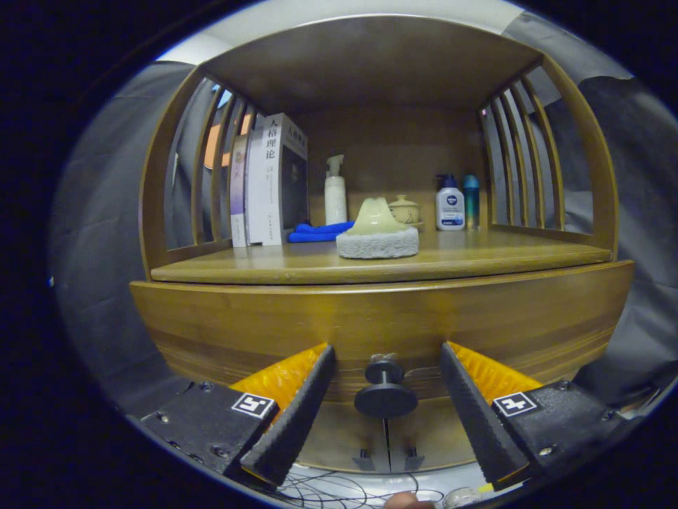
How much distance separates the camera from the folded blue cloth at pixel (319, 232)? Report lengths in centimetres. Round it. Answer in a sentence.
The folded blue cloth at pixel (319, 232) lies at roughly 36 centimeters from the camera.
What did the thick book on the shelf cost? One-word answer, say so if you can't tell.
Unknown
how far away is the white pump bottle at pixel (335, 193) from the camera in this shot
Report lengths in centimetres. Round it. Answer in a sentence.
From the viewpoint of this photo, the white pump bottle at pixel (335, 193) is 44 centimeters away.
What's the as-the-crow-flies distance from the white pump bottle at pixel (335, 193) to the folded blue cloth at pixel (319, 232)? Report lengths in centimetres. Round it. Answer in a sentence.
The distance separating the white pump bottle at pixel (335, 193) and the folded blue cloth at pixel (319, 232) is roughly 13 centimeters.
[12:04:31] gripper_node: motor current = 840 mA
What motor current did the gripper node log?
It logged a motor current of 840 mA.
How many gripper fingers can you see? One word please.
Two
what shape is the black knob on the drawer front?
Round, like a disc
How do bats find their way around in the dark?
Mostly by echolocation
